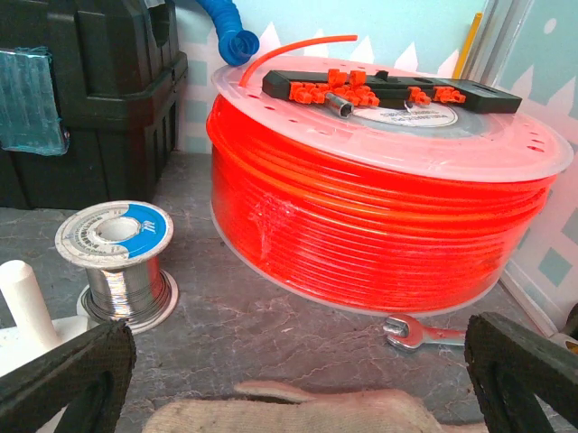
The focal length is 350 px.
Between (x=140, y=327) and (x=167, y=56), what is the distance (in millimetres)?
257

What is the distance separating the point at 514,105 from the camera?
33.3 centimetres

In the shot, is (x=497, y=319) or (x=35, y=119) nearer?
(x=497, y=319)

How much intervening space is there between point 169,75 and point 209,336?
23.9 cm

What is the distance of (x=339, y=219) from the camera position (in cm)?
22.2

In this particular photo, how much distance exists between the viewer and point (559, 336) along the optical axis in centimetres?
26.8

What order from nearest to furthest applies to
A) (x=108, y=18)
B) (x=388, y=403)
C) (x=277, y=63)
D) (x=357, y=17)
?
(x=388, y=403) < (x=108, y=18) < (x=277, y=63) < (x=357, y=17)

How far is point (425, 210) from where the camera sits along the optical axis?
21.2cm

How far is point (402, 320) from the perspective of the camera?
0.253m

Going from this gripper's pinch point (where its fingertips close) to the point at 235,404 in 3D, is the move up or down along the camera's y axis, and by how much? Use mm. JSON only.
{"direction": "down", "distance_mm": 58}

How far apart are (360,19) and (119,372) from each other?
17.65 inches

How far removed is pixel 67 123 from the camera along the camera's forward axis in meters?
0.252

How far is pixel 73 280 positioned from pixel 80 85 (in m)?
0.138

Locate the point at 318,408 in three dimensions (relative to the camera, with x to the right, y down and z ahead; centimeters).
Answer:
(1.5, 9.1, 16.3)

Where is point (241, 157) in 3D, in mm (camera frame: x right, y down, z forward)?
(-31, -40, 246)

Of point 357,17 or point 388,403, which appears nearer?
point 388,403

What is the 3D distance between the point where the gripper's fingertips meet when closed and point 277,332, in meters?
0.148

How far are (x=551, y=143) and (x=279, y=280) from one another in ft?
0.780

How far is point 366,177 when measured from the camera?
0.204 metres

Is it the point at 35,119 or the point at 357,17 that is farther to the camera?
the point at 357,17

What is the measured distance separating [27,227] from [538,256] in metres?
0.477

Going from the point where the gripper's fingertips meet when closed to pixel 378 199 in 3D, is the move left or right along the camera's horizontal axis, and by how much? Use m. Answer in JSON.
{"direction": "right", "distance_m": 0.054}

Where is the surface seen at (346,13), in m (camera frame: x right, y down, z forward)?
(0.071, -0.239, 0.414)

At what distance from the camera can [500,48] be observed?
1.356 ft

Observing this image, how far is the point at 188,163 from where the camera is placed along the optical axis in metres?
0.420

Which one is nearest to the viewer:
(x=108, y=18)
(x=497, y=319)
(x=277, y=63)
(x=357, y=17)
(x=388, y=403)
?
(x=497, y=319)

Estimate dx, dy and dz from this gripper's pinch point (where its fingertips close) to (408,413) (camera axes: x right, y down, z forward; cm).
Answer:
(5.6, 6.0, 6.6)
